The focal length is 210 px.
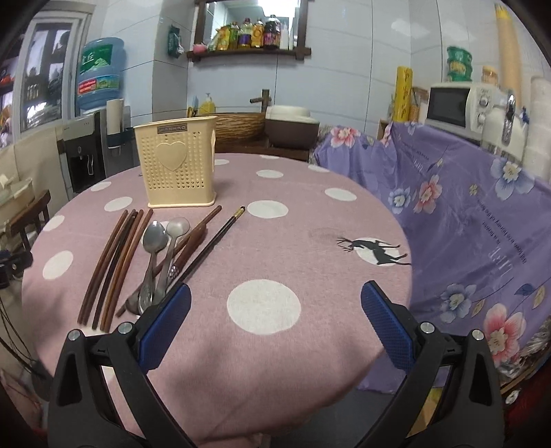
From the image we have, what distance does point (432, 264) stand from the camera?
54.8 cm

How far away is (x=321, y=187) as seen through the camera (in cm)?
48.3

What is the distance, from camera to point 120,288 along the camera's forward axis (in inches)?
7.30

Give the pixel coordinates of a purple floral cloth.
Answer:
(464, 220)

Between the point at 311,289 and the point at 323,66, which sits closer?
the point at 311,289

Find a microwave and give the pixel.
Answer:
(458,103)

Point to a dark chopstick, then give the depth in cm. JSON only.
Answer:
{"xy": [209, 246], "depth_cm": 26.3}

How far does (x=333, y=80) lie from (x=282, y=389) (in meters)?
1.436

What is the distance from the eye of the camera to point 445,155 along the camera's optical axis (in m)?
0.567

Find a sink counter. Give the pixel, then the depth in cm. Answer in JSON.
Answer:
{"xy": [247, 128], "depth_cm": 91.0}

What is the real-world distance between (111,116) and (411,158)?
141.1 cm

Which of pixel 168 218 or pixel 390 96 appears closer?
pixel 168 218

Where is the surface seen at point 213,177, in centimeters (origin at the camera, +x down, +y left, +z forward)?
(-8.3, 11.3, 36.8)

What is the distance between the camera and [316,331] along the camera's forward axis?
0.172m

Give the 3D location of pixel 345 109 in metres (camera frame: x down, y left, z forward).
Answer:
(-0.723, -0.449, 1.165)

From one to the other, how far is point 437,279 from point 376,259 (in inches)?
17.61

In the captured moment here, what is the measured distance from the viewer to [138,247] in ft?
0.833

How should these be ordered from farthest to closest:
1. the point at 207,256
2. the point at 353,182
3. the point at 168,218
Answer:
1. the point at 353,182
2. the point at 168,218
3. the point at 207,256

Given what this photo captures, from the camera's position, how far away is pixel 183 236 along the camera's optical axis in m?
0.281

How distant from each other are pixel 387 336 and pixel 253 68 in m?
1.428

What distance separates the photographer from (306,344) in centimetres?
16.0
